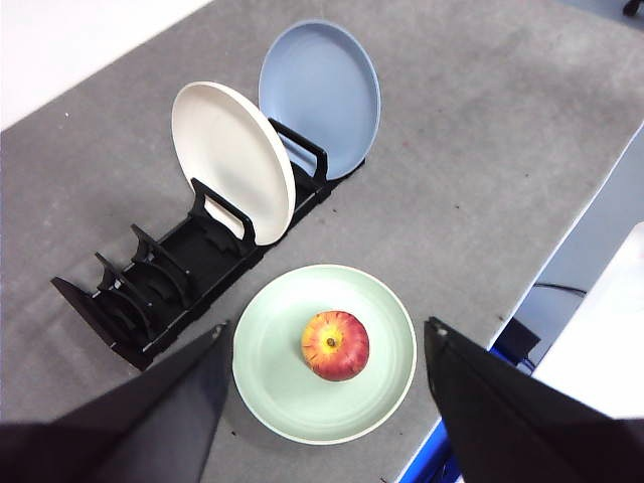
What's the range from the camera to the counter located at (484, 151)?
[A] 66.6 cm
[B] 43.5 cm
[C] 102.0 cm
[A]
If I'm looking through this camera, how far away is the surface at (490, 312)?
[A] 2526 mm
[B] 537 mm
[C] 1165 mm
[B]
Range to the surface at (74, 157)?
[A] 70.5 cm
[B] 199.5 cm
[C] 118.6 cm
[A]
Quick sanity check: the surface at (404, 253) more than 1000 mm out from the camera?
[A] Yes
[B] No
[B]
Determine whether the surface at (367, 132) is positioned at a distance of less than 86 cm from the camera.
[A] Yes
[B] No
[A]
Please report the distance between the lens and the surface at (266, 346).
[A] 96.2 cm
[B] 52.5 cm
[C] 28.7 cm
[B]
